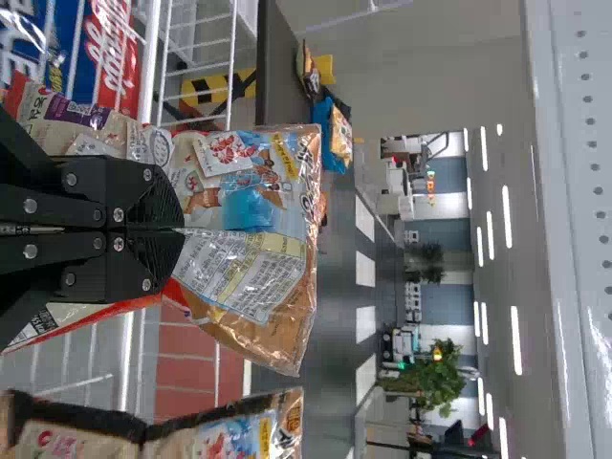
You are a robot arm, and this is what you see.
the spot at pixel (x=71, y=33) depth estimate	33.0 cm.
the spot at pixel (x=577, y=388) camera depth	22.7 cm.
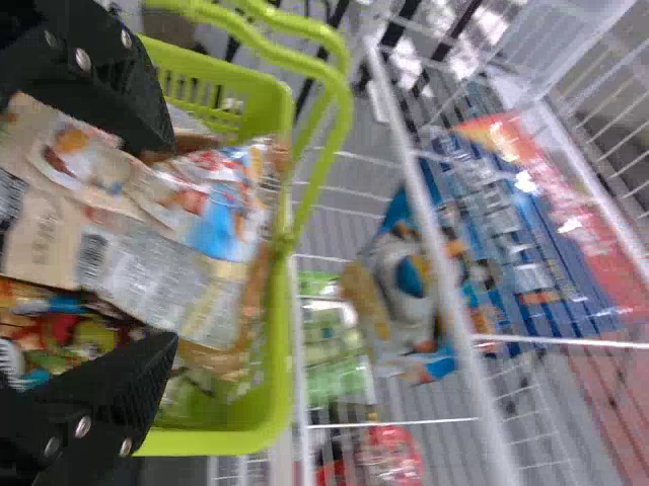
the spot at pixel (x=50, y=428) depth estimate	9.4 cm.
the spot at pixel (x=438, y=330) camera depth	42.9 cm.
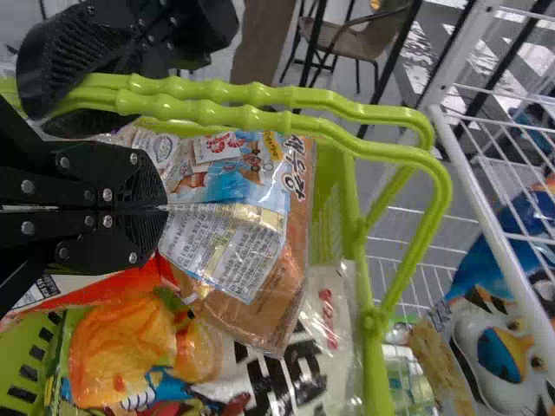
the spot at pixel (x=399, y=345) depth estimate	67.6 cm.
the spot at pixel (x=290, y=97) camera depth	16.9 cm.
